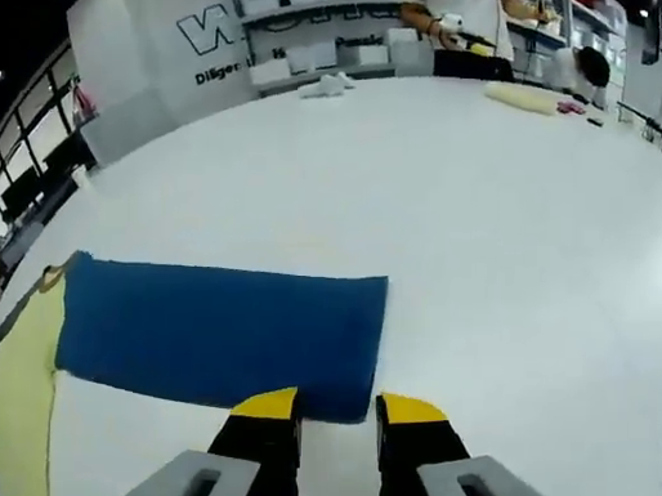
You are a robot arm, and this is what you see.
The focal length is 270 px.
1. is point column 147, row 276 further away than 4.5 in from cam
yes
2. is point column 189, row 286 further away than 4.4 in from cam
yes
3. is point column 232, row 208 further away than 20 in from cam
no
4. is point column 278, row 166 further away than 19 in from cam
no
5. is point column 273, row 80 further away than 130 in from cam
no
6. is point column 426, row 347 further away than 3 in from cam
yes
